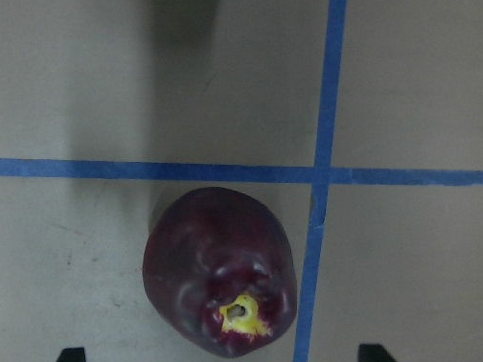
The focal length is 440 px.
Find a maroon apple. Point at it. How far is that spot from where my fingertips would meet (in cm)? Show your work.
Where the fingertips would meet: pixel (219, 355), depth ≈ 16.0 cm
Maroon apple: pixel (218, 273), depth ≈ 18.9 cm
Ahead = object depth − fingertip depth = 18.9 − 16.0 = 2.9 cm
Right of the fingertips ≈ 0.2 cm
Down from the fingertips ≈ -2.5 cm
Total distance = √(ahead² + right² + down²) = √(2.9² + 0.2² + (-2.5)²) = 3.8 cm
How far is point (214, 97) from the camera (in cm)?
24.4
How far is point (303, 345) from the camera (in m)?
0.288
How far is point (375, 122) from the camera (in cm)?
25.7
